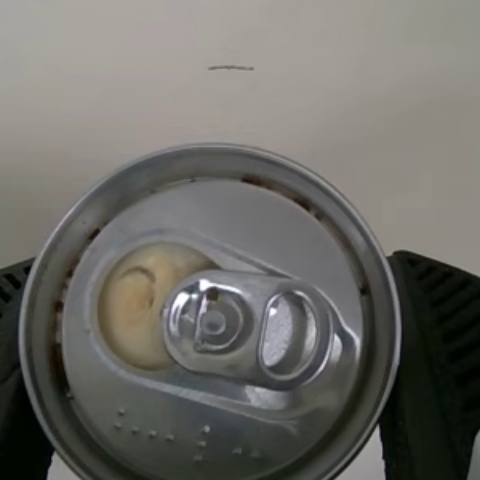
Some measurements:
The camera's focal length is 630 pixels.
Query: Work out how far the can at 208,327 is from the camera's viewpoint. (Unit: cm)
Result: The camera is separated from the can at 208,327 by 9.5 cm.
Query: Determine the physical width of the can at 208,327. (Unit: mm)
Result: Measured across, the can at 208,327 comes to 60 mm.
